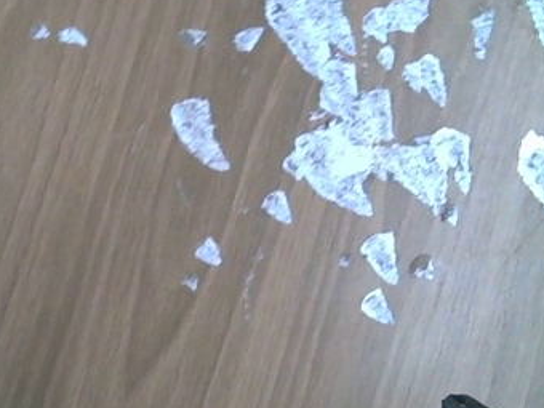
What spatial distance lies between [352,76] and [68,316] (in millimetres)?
123

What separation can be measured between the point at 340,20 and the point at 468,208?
0.252 ft

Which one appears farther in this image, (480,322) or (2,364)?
(480,322)

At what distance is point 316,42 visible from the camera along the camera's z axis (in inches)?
8.47

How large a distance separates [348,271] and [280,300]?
0.024 m

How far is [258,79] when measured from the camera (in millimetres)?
211

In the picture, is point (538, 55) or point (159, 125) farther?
point (538, 55)

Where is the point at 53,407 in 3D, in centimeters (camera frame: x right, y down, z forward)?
(-6.9, 6.5, 19.2)

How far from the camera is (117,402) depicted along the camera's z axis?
0.641ft

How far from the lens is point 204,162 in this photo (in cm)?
20.6

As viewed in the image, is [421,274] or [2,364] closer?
[2,364]

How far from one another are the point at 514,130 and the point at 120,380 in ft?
0.513

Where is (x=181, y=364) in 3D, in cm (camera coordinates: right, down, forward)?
(-2.9, 5.2, 20.0)

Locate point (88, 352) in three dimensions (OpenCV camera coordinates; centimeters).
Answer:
(-5.9, 4.8, 19.5)

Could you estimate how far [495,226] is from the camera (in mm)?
221

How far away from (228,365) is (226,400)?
11mm

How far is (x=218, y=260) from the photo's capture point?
20.4 cm

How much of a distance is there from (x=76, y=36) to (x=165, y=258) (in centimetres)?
7.9

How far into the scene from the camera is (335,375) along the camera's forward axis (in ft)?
0.683

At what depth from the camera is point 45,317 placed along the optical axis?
0.193 m

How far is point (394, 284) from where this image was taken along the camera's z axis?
0.214m
